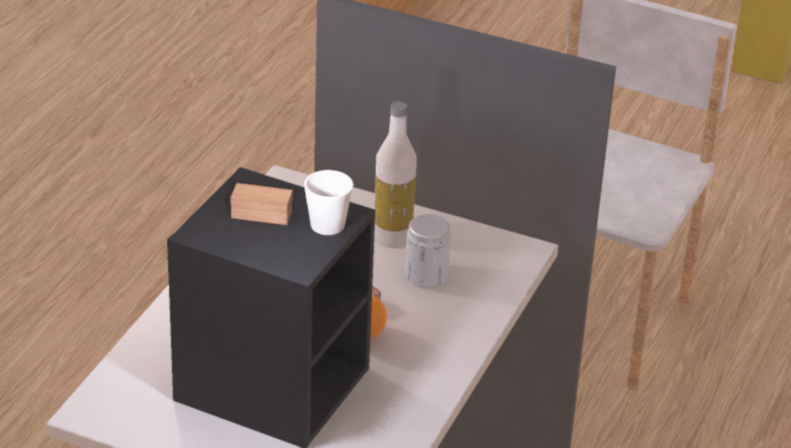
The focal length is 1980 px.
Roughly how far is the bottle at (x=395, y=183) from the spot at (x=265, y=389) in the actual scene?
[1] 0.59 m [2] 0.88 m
1
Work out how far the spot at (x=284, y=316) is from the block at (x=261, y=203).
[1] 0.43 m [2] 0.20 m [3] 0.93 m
2
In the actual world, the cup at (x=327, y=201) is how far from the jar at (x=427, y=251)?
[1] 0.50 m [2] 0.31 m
1
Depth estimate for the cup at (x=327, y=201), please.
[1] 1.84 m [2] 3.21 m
2
